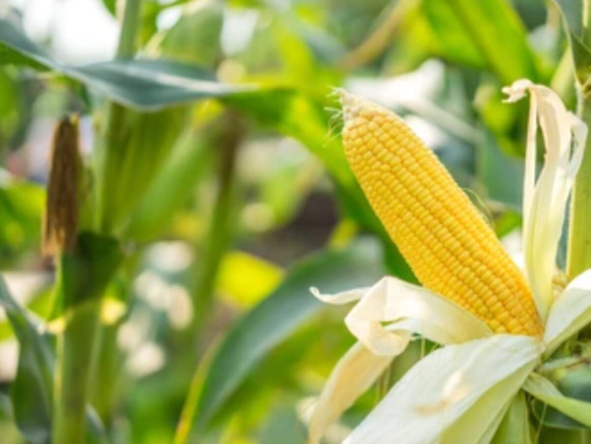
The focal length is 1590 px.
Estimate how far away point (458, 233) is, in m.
1.012
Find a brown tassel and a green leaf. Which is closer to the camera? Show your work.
Brown tassel: at (62, 190), depth ~ 118.0 cm
Green leaf: at (281, 320), depth ~ 147.3 cm
Comparison: 118.0 < 147.3
Closer: brown tassel
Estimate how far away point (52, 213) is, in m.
1.190
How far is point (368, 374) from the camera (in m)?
1.062
